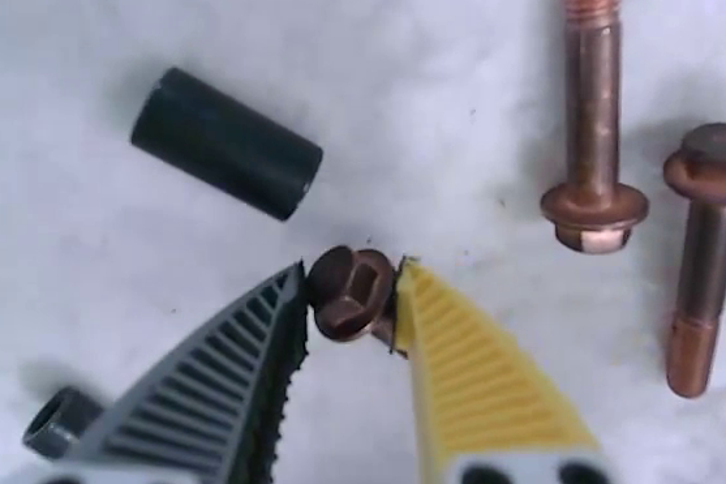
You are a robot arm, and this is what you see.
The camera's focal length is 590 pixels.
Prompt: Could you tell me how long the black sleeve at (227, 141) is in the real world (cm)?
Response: 3.5 centimetres.

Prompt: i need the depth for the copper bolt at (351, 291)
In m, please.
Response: 0.118 metres.

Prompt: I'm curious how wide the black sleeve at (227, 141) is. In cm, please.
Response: 1.8 centimetres.

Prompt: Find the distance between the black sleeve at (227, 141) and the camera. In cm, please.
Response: 11.6 centimetres.

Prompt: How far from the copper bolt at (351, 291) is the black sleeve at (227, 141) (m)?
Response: 0.039 metres.

